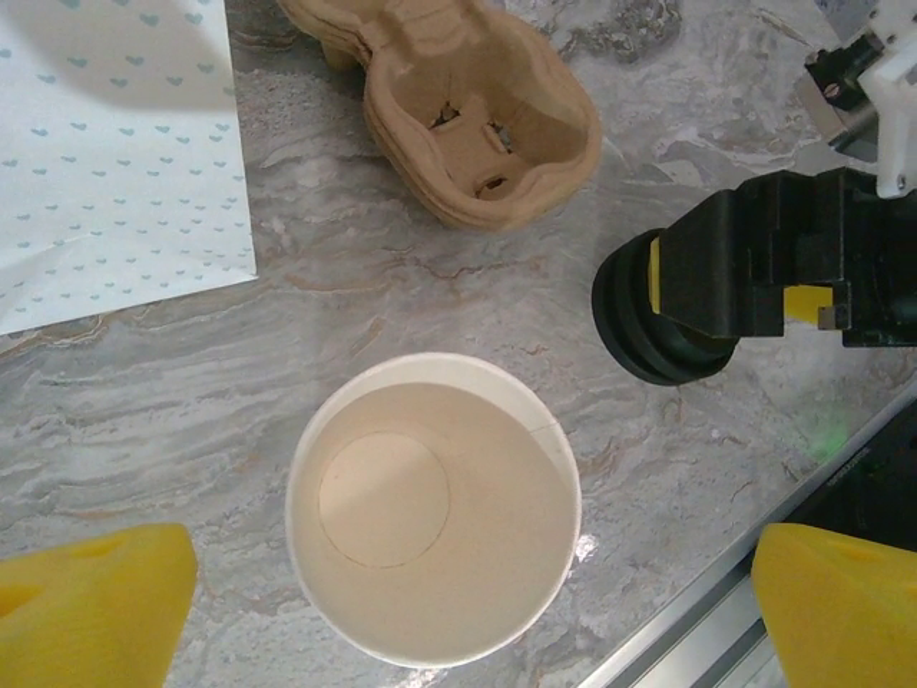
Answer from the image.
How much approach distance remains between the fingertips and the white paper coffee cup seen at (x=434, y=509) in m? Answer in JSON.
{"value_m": 0.136}
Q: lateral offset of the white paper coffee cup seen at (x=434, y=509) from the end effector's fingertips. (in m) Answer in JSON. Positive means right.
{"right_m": -0.017}
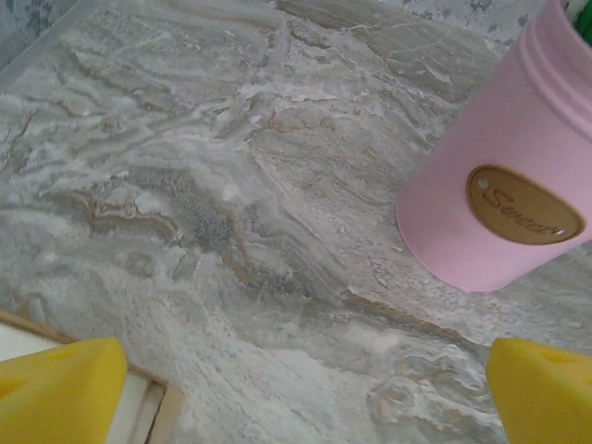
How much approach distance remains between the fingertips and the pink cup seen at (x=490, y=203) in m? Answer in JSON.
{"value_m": 0.106}
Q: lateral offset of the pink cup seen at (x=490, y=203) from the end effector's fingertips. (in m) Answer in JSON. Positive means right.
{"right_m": 0.097}
